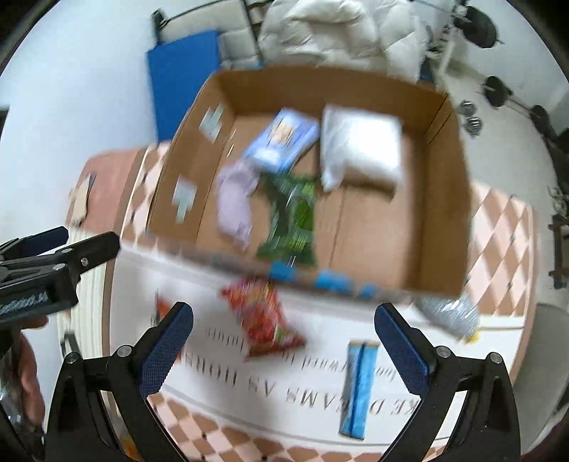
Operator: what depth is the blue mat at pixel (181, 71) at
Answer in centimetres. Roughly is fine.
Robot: 54 cm.
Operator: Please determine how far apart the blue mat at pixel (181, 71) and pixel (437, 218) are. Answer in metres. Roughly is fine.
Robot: 0.86 m.
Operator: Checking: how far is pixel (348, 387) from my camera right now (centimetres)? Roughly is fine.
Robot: 24 cm.
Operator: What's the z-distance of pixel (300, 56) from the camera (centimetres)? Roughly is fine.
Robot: 54 cm.
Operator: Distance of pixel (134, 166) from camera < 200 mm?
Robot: No.
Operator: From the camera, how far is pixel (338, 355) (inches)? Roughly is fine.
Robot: 10 in.
